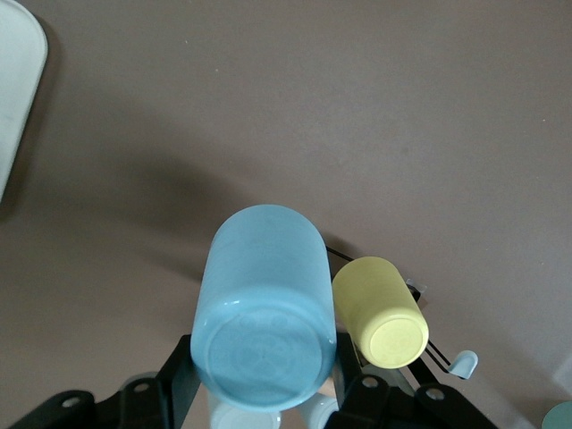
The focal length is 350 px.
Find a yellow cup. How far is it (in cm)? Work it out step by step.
Pixel: (379, 311)
Endpoints: (348, 263), (410, 363)
Size in pixels = √((410 - 348)² + (363 - 263)²) = 118 px
True size ≈ 10.3 cm
Depth = focal length × true size / size in pixels = 350 × 10.3 / 118 = 30.6 cm
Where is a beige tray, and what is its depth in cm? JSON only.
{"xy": [18, 88], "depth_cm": 33.3}
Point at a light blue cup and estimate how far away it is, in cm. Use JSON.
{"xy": [264, 299], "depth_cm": 13.7}
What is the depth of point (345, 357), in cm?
13.4
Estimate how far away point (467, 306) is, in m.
0.470
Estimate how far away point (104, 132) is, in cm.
35.5
